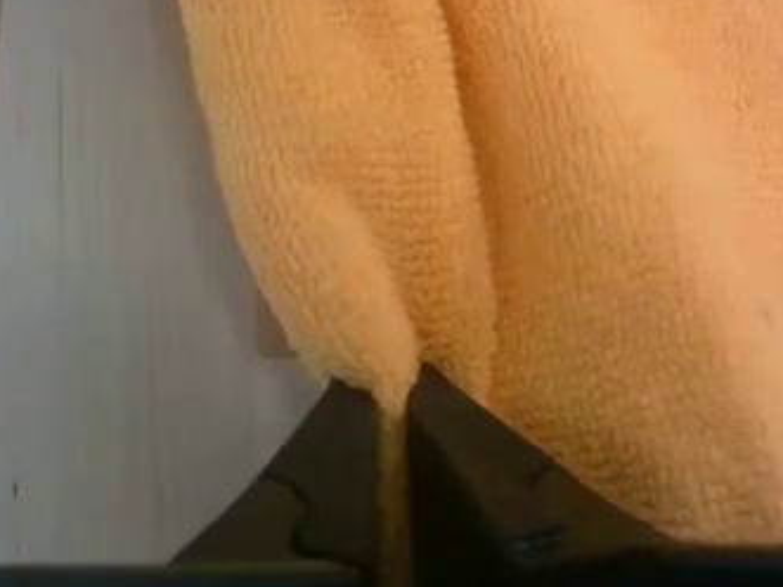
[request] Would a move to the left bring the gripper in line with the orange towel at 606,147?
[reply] No
